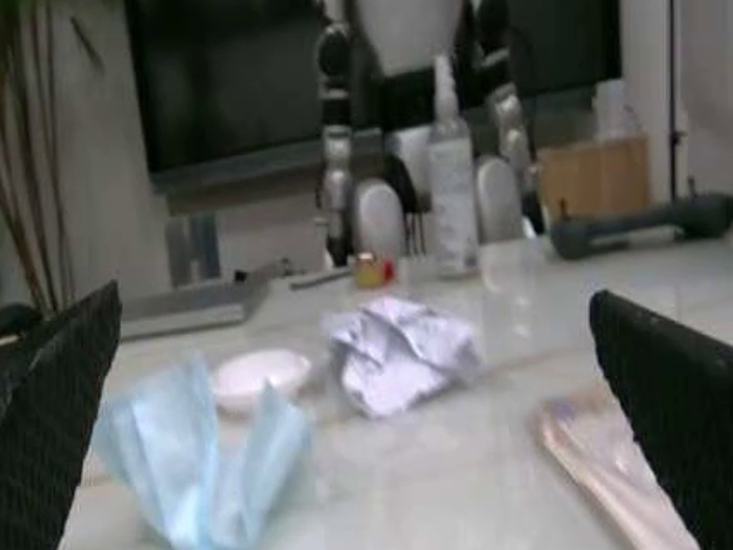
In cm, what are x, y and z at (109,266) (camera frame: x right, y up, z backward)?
(-123.5, 3.2, -256.0)

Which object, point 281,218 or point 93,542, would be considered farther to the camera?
point 281,218

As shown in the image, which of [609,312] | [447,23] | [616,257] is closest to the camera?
[609,312]

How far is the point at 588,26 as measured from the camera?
7.348ft

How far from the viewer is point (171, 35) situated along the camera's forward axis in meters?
2.327

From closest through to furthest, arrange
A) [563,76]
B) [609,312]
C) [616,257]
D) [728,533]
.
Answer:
1. [728,533]
2. [609,312]
3. [616,257]
4. [563,76]

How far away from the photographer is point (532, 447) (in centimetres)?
35.9

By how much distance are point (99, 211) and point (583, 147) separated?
2103 millimetres

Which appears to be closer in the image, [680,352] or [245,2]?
[680,352]

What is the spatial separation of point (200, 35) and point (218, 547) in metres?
2.300

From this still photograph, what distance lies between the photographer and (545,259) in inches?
30.72

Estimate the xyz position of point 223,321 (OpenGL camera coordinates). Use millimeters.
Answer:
(-188, -46, -717)

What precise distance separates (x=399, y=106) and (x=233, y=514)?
2.730ft

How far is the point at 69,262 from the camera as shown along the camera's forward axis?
2520 mm

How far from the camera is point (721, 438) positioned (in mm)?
91

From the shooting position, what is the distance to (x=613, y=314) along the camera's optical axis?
12.0 centimetres

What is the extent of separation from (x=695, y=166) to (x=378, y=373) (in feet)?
6.166

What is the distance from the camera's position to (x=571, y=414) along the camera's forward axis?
0.375 m

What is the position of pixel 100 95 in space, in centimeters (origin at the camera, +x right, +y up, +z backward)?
(-123.7, 62.9, -248.9)

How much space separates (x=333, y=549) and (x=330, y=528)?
15 millimetres

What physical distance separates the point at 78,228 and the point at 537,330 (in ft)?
8.458

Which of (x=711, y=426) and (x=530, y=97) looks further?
(x=530, y=97)

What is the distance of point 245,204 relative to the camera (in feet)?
8.332
